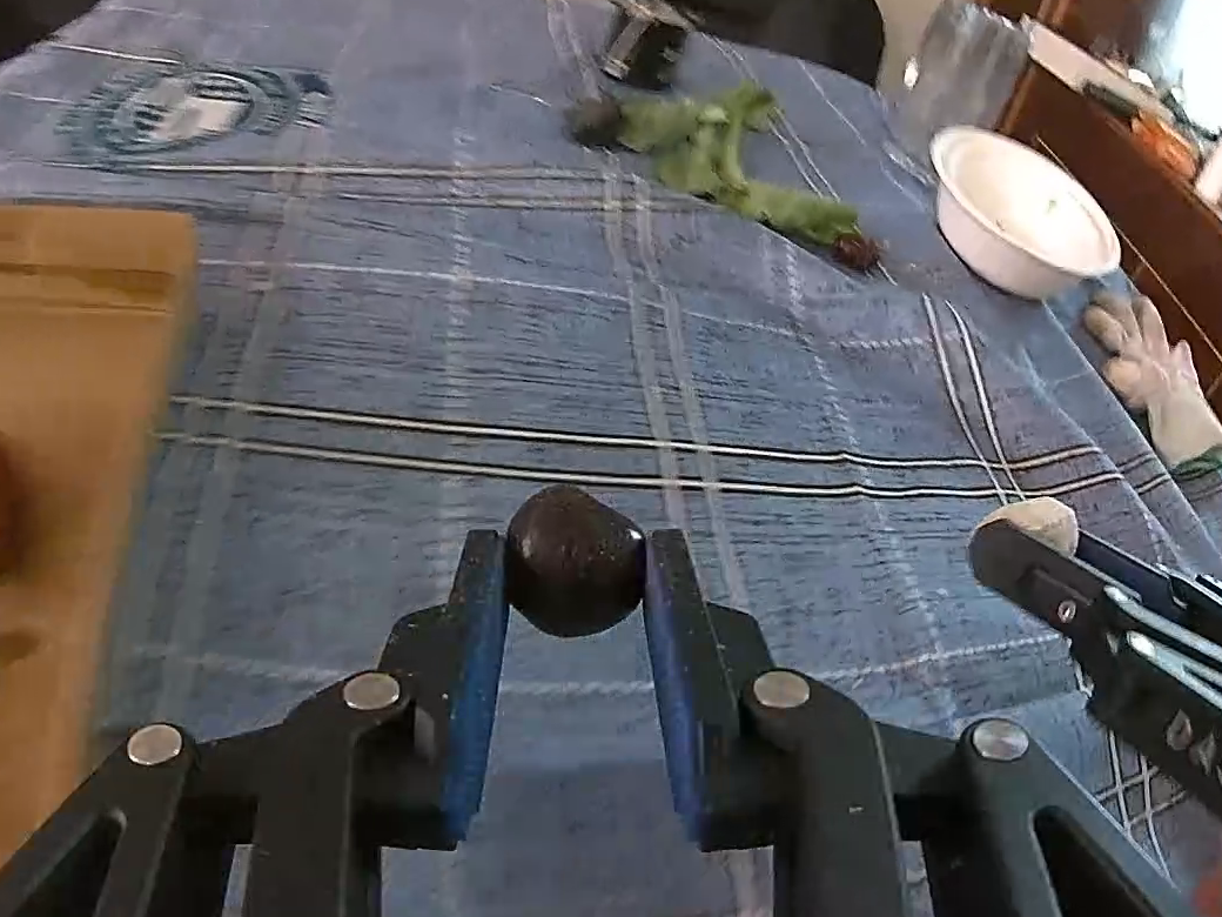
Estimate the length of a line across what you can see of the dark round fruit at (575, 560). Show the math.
Physical span ≈ 2.6 cm
Opposite edges: (575, 487), (575, 637)
Span in pixels = 637 − 487 = 150 px
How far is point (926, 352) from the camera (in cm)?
31.5
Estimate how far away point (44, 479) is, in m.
0.167
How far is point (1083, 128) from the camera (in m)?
0.834
